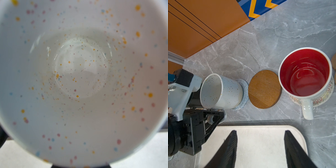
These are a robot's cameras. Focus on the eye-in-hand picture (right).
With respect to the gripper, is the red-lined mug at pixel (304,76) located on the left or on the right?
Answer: Right.
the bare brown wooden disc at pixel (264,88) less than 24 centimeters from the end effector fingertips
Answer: Yep.
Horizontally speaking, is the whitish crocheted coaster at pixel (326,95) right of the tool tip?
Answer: Yep.
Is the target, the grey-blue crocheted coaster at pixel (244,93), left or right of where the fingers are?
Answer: Left.
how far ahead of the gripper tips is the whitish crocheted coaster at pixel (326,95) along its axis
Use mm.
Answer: ~105 millimeters.
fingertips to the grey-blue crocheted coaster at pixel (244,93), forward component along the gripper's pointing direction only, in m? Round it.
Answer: ~0.20 meters.
